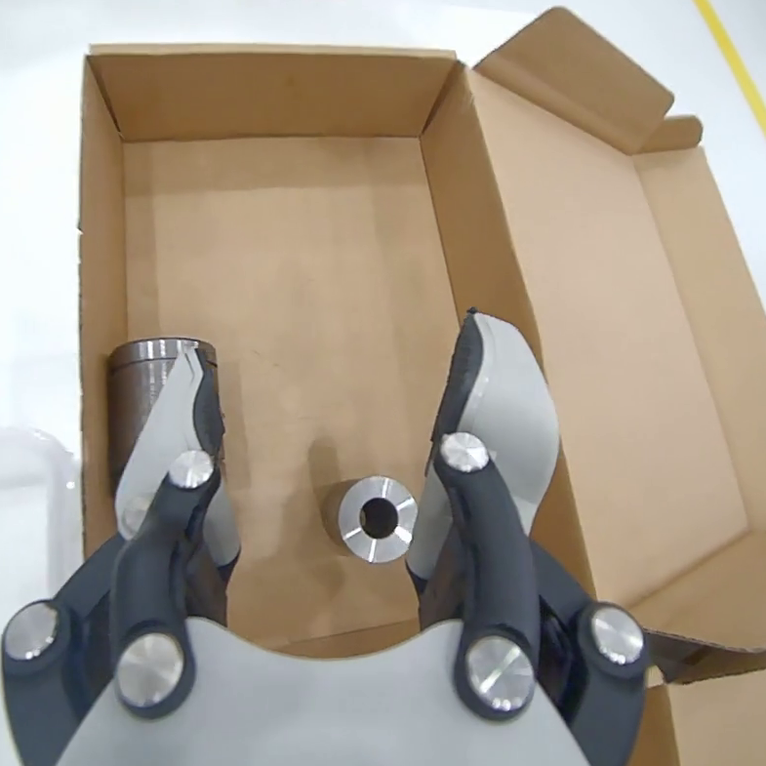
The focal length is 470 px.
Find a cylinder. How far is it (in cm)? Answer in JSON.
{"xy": [373, 513], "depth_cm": 21.8}
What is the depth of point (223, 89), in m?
0.268
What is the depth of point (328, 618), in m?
0.241
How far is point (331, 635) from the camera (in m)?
0.238
